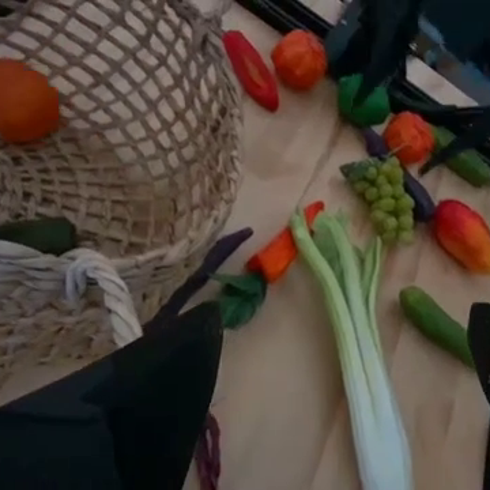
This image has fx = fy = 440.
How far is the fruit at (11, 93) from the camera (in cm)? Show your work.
True size ≈ 7.5 cm
Edges: (11, 60), (11, 142)
Size in the image = 142 − 60 = 82 px
Distance from the camera = focal length × true size ÷ size in the image = 440 × 7.5 ÷ 82 = 40.2 cm
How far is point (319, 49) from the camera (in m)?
0.619
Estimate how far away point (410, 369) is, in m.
0.513
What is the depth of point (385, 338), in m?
0.516
